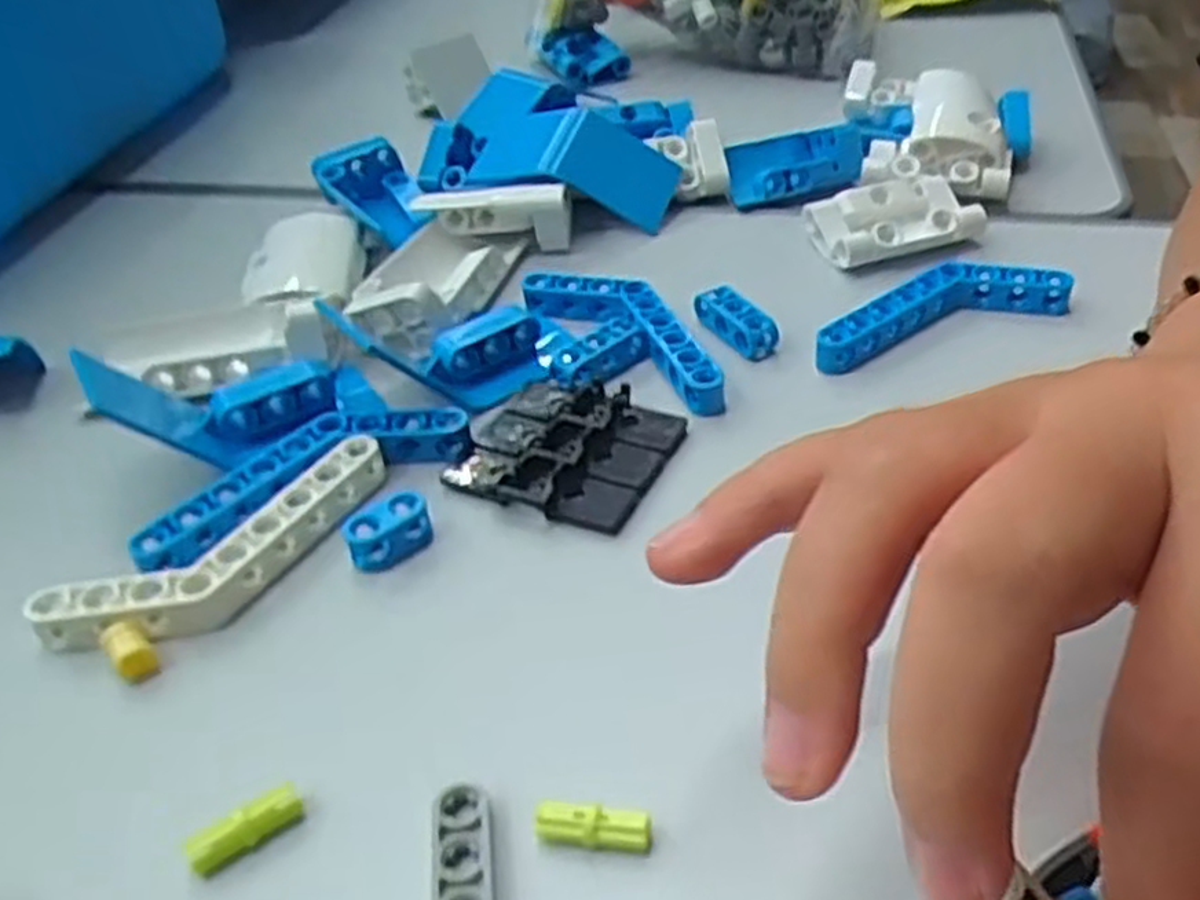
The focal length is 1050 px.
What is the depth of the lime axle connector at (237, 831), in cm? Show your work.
Edge pixels: (187, 865), (302, 796)
Physical size ≈ 2.4 cm
Apparent size = √((302 - 187)² + (865 - 796)²) = 134 px
Depth = focal length · physical size / apparent size = 1050 · 2.4 / 134 = 18.8 cm
